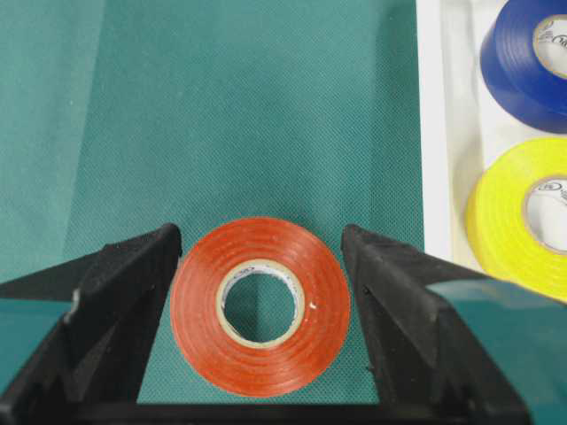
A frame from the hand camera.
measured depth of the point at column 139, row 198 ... 27 centimetres
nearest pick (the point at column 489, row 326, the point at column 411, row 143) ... the point at column 489, row 326
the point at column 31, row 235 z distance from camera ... 26 centimetres
